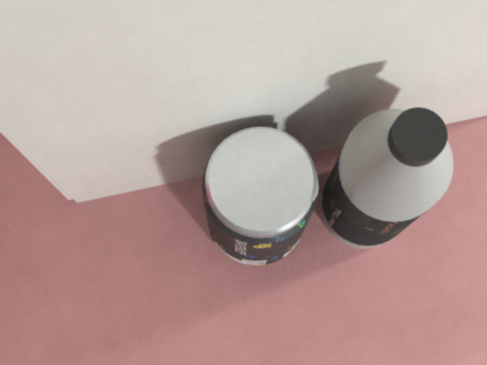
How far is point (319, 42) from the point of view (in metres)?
0.408

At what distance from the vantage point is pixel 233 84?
44.0cm

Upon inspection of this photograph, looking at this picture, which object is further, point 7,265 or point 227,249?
point 7,265

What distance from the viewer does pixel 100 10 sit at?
0.322 m

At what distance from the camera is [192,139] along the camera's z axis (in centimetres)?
52.6

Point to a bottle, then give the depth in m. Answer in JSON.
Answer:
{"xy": [386, 176], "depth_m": 0.462}

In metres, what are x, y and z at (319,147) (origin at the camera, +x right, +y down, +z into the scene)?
(0.058, -0.027, 0.621)

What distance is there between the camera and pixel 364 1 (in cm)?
37.1

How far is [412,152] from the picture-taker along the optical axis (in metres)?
0.431

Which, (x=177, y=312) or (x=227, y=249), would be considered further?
(x=177, y=312)

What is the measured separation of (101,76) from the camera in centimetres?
38.9

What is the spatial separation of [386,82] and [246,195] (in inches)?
4.39

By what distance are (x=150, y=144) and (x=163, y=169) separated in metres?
0.067

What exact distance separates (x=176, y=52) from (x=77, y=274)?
28.0cm

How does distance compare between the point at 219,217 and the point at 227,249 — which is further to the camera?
the point at 227,249

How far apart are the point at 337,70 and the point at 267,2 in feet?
0.380

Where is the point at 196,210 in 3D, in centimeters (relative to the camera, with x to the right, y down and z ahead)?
(-3.6, 2.1, 62.2)

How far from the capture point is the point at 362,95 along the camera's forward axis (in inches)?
20.24
